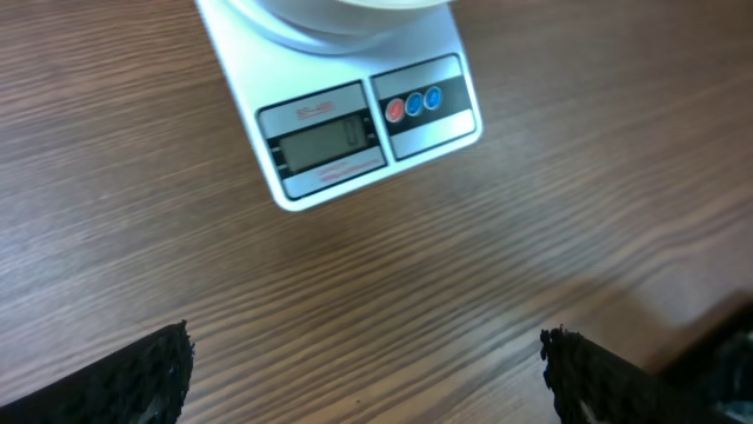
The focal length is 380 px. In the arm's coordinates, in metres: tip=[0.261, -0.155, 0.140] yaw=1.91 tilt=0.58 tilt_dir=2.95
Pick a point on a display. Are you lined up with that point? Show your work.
Display: pixel (333, 140)
Where the gripper would land: (298, 275)
Offset right in the image ≈ 0.017 m
Offset up in the image ≈ 0.082 m
Image right, in the arm's axes = (cos(yaw), sin(yaw)) = (cos(1.91), sin(1.91)) = (-0.333, 0.943)
Image up, in the arm's axes = (-sin(yaw), cos(yaw)) = (-0.943, -0.333)
Move = offset right × image right + offset up × image up = 0.017 × (-0.333, 0.943) + 0.082 × (-0.943, -0.333) = (-0.083, -0.011) m
New position = tip + move = (0.261, -0.155) + (-0.083, -0.011) = (0.178, -0.166) m
Length of the move = √((-0.083)² + (-0.011)²) = 0.084 m
Lined up (within 0.02 m)? 0.084 ≥ 0.02, so no
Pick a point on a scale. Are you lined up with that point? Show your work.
Scale: pixel (359, 105)
Where the gripper would land: (298, 275)
Offset right in the image ≈ 0.032 m
Offset up in the image ≈ 0.104 m
Image right, in the arm's axes = (cos(yaw), sin(yaw)) = (cos(1.91), sin(1.91)) = (-0.333, 0.943)
Image up, in the arm's axes = (-sin(yaw), cos(yaw)) = (-0.943, -0.333)
Move = offset right × image right + offset up × image up = 0.032 × (-0.333, 0.943) + 0.104 × (-0.943, -0.333) = (-0.109, -0.004) m
New position = tip + move = (0.261, -0.155) + (-0.109, -0.004) = (0.152, -0.159) m
Length of the move = √((-0.109)² + (-0.004)²) = 0.109 m
Lined up (within 0.02 m)? 0.109 ≥ 0.02, so no
